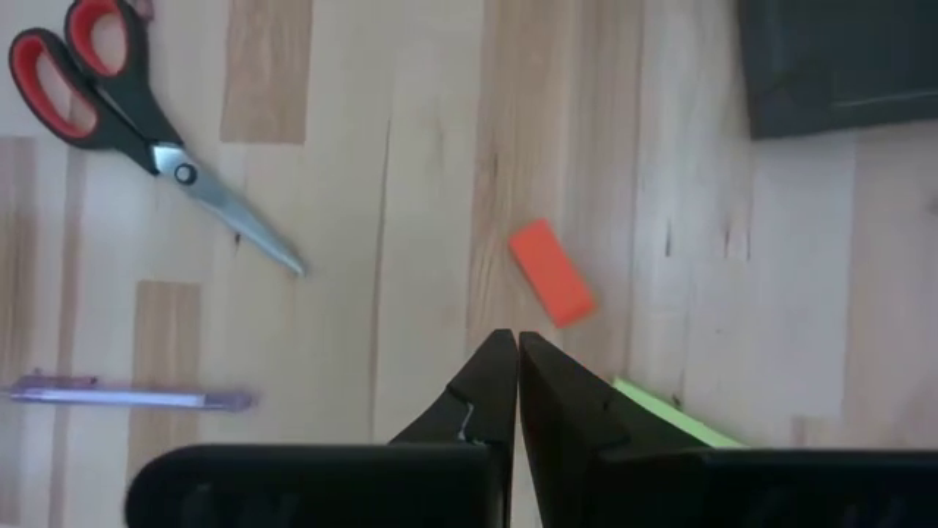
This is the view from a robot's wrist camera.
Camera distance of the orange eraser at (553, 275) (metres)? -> ~0.223 metres
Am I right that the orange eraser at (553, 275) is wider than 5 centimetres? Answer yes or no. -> no
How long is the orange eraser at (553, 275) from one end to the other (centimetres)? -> ~5.0 centimetres
